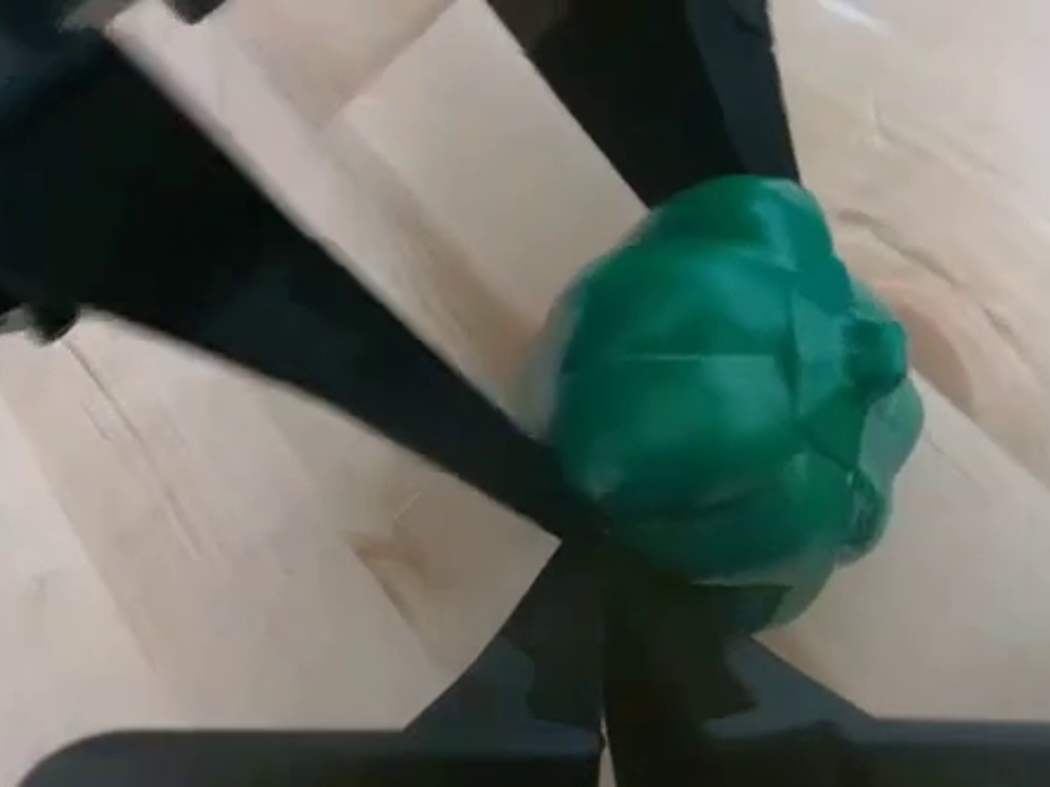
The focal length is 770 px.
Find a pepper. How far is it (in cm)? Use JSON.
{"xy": [720, 402], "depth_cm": 7.5}
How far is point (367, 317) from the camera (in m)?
0.077
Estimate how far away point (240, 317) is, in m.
0.072
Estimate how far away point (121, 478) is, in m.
0.160
